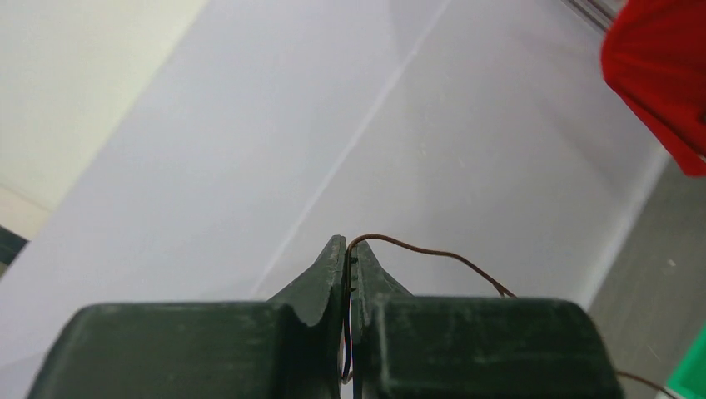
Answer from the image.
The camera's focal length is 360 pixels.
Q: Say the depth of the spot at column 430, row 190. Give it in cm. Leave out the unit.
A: 70.1
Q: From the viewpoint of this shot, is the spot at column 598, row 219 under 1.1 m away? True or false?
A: True.
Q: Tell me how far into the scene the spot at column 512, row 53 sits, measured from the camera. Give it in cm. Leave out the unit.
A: 73.4
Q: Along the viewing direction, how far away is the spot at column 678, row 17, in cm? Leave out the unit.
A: 45.1
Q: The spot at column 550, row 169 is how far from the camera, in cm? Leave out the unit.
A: 74.4
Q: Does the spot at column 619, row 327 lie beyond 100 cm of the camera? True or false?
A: False.
